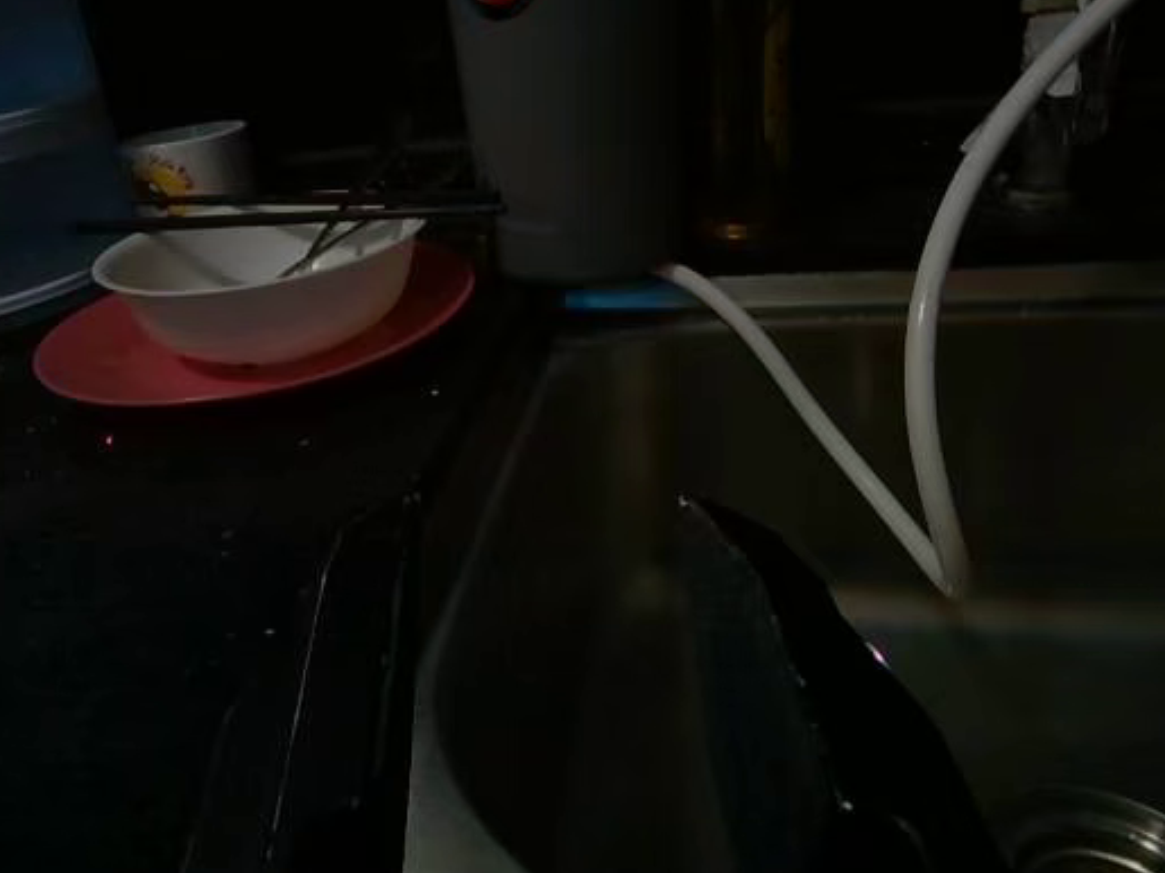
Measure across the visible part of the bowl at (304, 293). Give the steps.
True size ~ 12.0 cm
Edges: (129, 303), (402, 288)
Apparent size = sqrt((402 - 129)**2 + (303 - 288)**2) = 273 px
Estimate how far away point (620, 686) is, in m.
0.501
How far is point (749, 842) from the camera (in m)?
0.079
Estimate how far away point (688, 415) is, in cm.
50.6
